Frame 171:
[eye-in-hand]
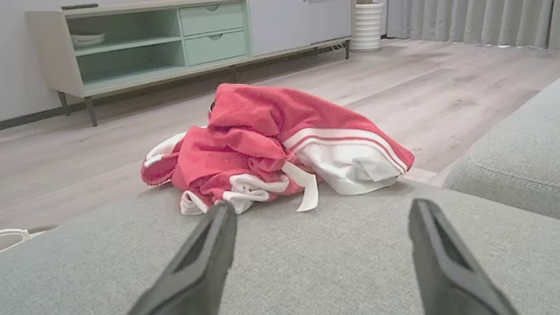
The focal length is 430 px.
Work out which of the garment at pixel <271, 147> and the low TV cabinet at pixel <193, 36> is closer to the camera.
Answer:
The garment
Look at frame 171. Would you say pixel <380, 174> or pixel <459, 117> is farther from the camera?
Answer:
Pixel <459, 117>
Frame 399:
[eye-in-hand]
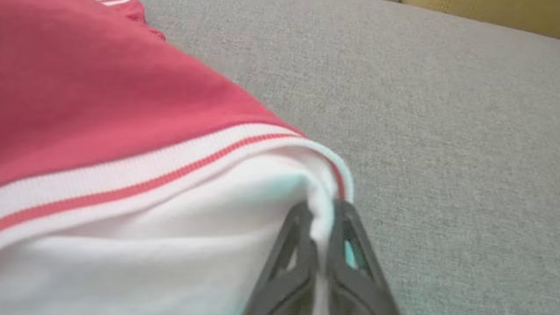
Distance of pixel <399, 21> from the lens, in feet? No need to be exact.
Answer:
Roughly 1 foot
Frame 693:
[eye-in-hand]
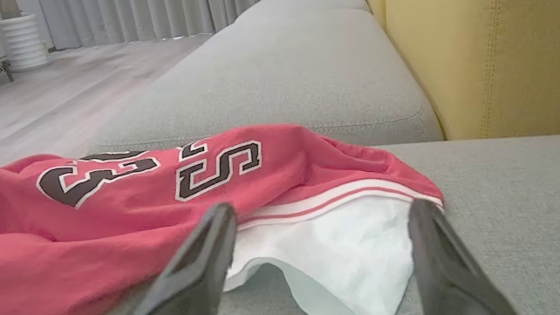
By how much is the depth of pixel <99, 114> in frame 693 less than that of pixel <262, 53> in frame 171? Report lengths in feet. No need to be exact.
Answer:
2 feet
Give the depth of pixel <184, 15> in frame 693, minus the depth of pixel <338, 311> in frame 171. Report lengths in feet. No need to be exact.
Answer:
12 feet
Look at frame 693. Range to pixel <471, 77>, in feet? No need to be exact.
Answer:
Roughly 2 feet
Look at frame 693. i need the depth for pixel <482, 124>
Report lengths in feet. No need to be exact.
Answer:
Roughly 2 feet
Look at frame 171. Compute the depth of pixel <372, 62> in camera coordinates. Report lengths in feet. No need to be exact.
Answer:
Roughly 10 feet
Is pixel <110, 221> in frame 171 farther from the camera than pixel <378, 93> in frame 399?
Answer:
Yes
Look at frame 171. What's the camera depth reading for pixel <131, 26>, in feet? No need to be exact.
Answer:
Roughly 7 feet
